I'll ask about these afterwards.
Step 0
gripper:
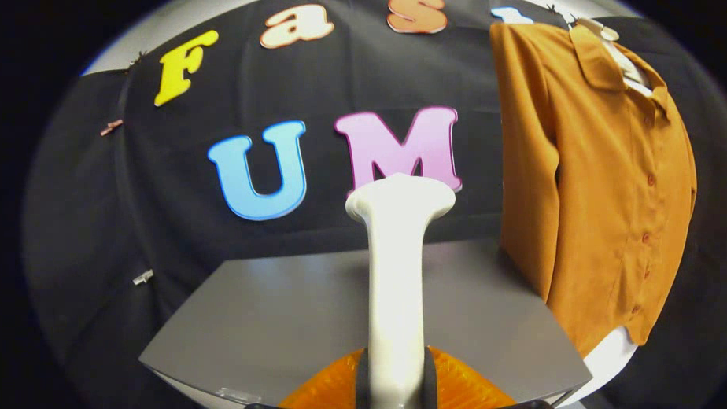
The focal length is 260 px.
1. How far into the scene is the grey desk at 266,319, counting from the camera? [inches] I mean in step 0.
11.2
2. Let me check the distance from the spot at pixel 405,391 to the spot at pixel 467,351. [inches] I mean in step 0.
5.4
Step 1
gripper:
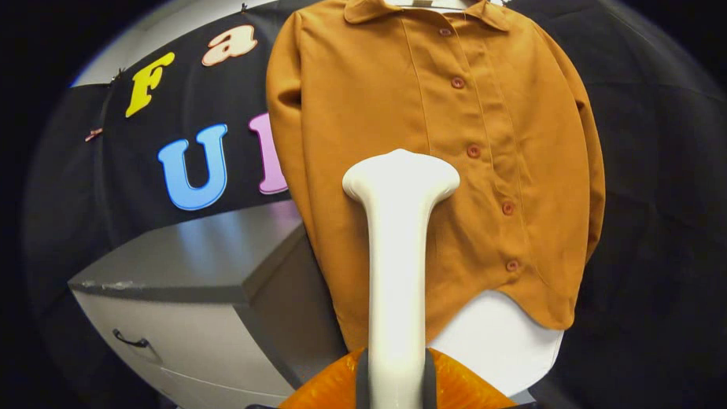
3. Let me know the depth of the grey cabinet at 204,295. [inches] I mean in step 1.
5.9
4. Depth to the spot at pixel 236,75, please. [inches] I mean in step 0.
25.9
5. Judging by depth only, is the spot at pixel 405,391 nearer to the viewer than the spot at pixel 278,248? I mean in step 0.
yep
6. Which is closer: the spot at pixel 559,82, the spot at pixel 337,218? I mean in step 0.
spot at pixel 559,82
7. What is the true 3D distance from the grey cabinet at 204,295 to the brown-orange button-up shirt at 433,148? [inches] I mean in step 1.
10.5
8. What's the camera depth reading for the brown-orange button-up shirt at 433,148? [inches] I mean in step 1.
10.6
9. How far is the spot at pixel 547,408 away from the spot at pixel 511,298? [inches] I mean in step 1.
10.3
